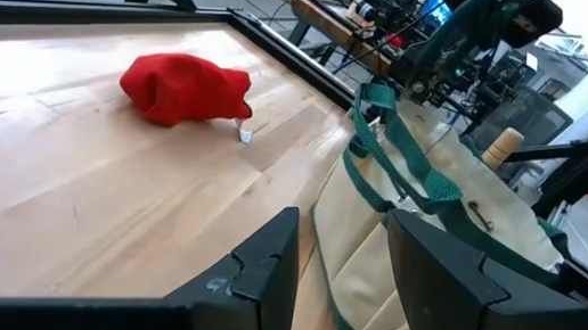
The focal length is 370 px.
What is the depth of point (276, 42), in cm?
78.7
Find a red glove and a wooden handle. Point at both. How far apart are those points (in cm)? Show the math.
Red glove: pixel (180, 89), depth ≈ 35.1 cm
Wooden handle: pixel (509, 140), depth ≈ 34.5 cm
Offset across the image ≈ 31.5 cm
Depth offset = 35.1 − 34.5 = 0.6 cm
Straight-line distance = √(offset across the image² + depth offset²) = √(31.5² + 0.6²) = 31.5 cm
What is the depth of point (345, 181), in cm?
30.2
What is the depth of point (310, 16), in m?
1.756
